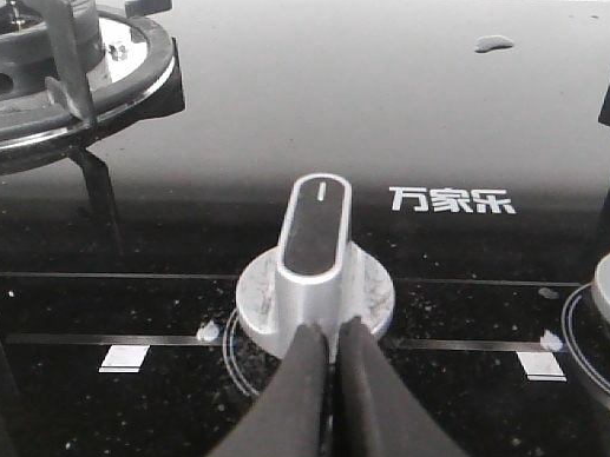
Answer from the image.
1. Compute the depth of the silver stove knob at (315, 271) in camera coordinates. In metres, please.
0.130m
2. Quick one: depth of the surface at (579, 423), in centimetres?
15.0cm
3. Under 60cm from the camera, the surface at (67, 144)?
yes
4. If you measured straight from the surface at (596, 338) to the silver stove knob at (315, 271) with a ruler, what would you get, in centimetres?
9.6cm
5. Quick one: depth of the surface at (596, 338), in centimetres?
17.1cm
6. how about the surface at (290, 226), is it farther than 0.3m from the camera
no
